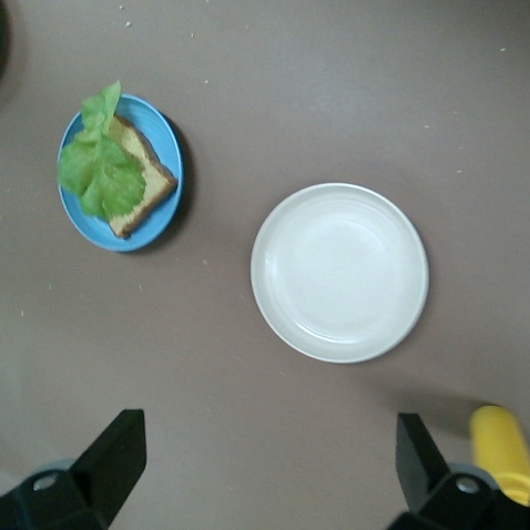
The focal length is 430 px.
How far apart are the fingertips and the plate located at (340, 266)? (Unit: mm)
337 millimetres

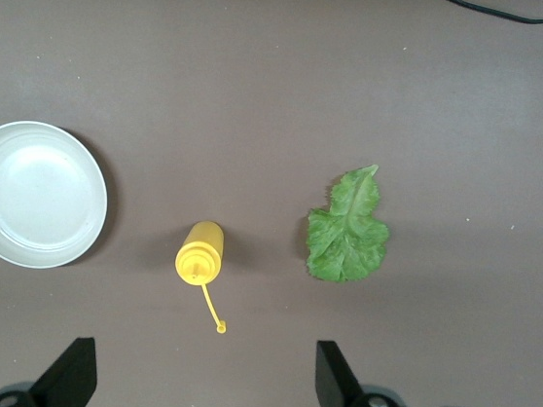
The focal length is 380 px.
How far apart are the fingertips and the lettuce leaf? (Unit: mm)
394 millimetres

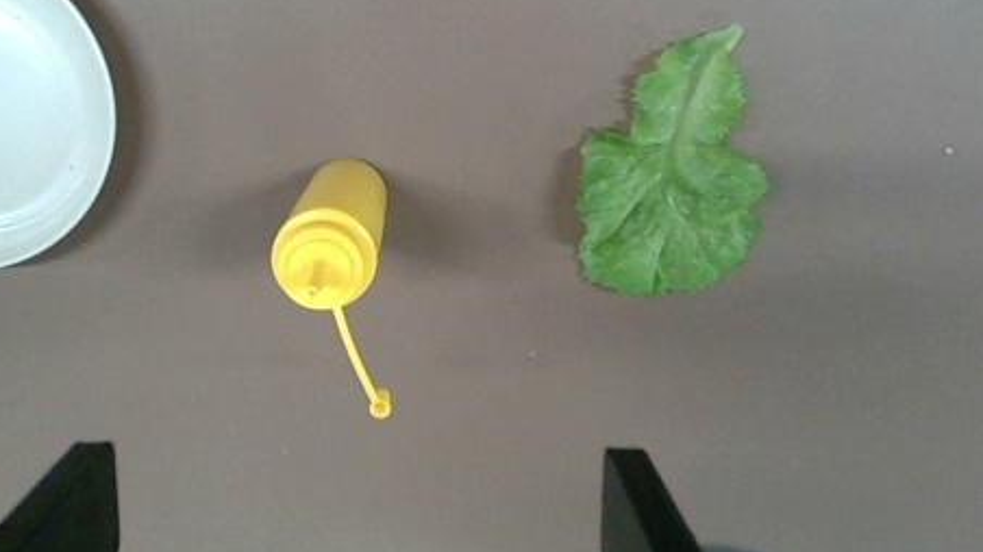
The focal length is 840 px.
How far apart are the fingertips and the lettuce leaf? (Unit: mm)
378 millimetres

